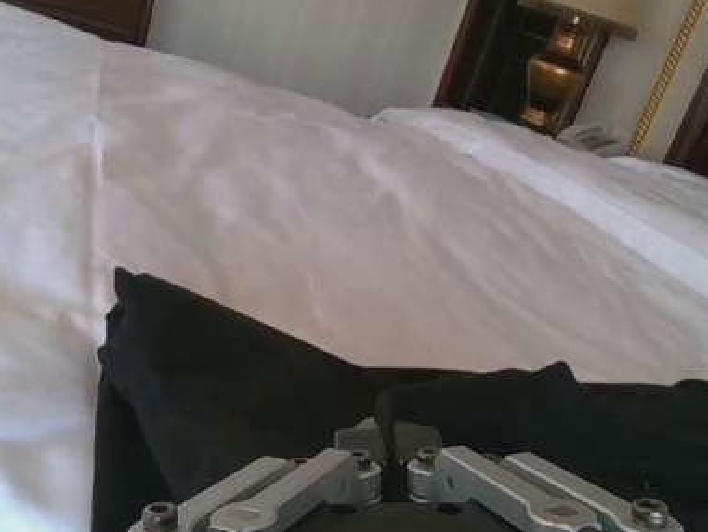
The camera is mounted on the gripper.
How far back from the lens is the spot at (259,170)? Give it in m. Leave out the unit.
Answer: 0.873
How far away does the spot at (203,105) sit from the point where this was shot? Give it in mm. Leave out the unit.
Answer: 1100
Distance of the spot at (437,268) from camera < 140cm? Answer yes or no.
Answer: yes
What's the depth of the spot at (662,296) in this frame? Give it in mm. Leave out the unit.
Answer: 948
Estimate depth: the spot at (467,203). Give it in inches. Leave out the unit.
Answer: 40.5
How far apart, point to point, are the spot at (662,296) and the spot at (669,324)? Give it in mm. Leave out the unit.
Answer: 100
